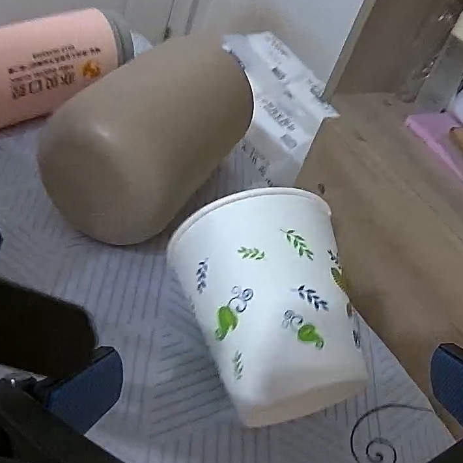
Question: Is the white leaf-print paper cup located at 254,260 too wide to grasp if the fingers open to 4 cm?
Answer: Yes

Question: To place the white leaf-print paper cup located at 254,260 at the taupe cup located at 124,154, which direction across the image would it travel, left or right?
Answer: Left

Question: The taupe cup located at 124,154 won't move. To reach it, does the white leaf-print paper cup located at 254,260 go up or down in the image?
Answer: Up

